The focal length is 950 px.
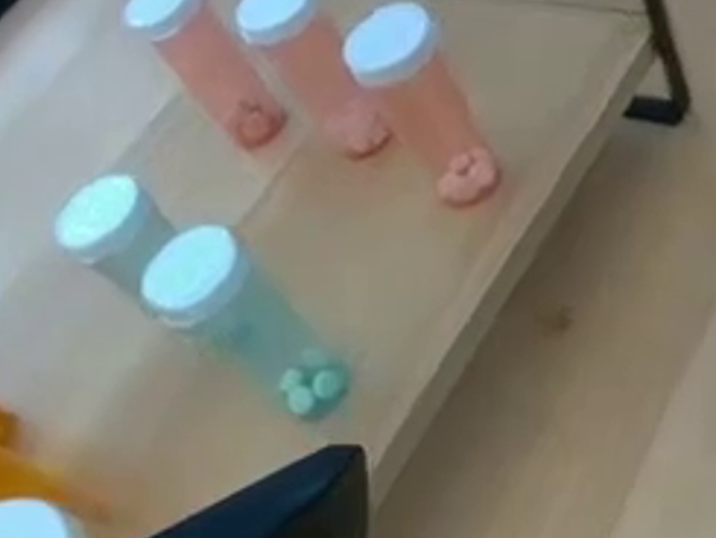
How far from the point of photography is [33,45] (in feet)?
2.058

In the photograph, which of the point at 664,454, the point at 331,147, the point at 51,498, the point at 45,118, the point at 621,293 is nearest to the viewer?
the point at 664,454

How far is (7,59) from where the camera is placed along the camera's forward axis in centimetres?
62.9

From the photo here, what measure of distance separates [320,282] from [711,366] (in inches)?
5.07

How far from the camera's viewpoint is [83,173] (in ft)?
1.686

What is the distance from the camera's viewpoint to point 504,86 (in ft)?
1.098

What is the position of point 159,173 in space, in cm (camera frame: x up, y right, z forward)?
(3.6, -7.4, 39.7)

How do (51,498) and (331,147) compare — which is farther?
(331,147)

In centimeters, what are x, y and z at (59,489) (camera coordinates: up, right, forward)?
(-6.6, -8.5, 30.0)

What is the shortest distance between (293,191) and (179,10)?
0.069m

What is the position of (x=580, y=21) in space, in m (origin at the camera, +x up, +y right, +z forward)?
(0.089, 0.080, 0.336)

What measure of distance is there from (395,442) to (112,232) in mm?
95

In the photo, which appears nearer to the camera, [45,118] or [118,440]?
[118,440]

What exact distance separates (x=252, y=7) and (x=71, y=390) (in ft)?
0.460

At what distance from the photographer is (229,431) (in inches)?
11.70

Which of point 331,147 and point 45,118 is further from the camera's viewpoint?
point 45,118

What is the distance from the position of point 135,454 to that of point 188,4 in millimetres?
149

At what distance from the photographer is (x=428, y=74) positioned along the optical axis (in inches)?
10.65

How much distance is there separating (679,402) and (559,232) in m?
0.088

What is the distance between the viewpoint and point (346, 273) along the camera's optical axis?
31.5 centimetres

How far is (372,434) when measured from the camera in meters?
0.270

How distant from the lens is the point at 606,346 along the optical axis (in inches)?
11.94

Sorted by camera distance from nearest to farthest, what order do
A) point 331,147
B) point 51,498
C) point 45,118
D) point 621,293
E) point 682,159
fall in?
1. point 51,498
2. point 621,293
3. point 682,159
4. point 331,147
5. point 45,118
